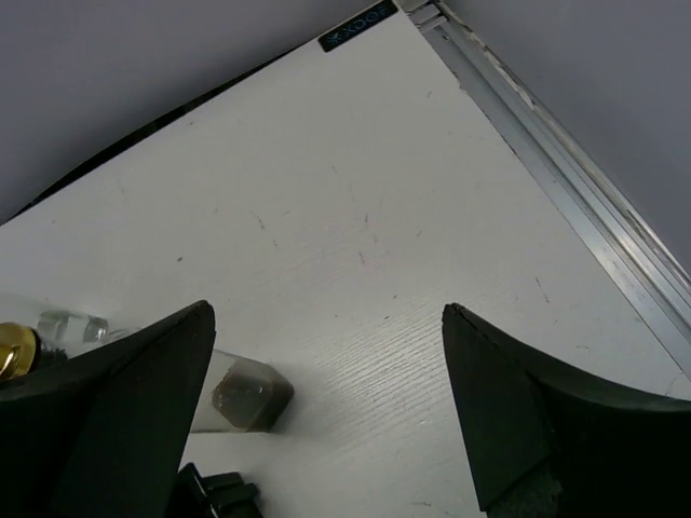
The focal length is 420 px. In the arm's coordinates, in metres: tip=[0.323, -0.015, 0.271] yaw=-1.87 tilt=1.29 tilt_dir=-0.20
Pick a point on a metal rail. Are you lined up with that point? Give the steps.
Metal rail: at (561, 183)
Going straight down, the gripper lands at: (429, 389)
Gap right in the picture: about 0.141 m
Gap up in the picture: about 0.191 m
Picture right, in the arm's axes = (cos(yaw), sin(yaw)) = (cos(-1.87), sin(-1.87)) = (-0.295, -0.956)
Picture up, in the arm's axes = (-sin(yaw), cos(yaw)) = (0.956, -0.295)
Move = gap right * picture right + gap up * picture up = 0.141 * (-0.295, -0.956) + 0.191 * (0.956, -0.295) = (0.141, -0.191) m
New position = tip + move = (0.323, -0.015) + (0.141, -0.191) = (0.464, -0.206) m
Distance to move = sqrt(0.141^2 + (-0.191)^2) = 0.237 m
Lined up (within 0.02 m)? 0.237 >= 0.02, so no
